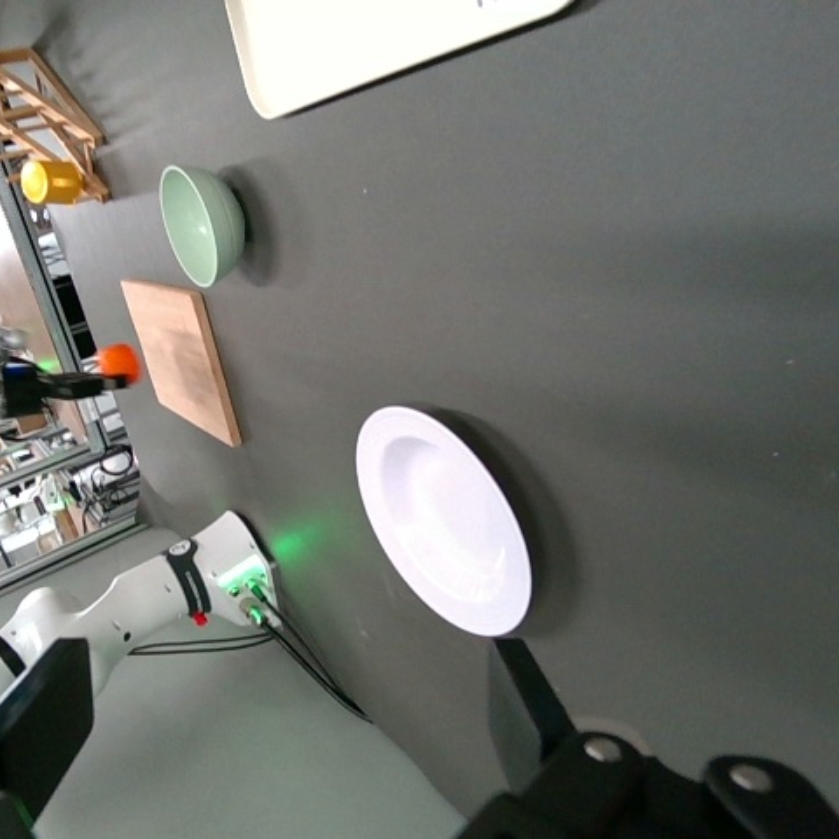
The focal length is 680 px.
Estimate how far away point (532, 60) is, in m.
0.387
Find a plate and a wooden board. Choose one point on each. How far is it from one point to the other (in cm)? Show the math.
Plate: at (439, 511), depth ≈ 63.2 cm
Wooden board: at (170, 315), depth ≈ 105.1 cm
Difference across the image ≈ 42.6 cm
Depth difference = 105.1 − 63.2 = 41.9 cm
Distance = √(difference across the image² + depth difference²) = √(42.6² + 41.9²) = 59.8 cm
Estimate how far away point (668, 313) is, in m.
0.375
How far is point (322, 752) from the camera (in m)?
1.009
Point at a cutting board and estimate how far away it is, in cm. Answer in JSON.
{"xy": [306, 51], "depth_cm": 54.3}
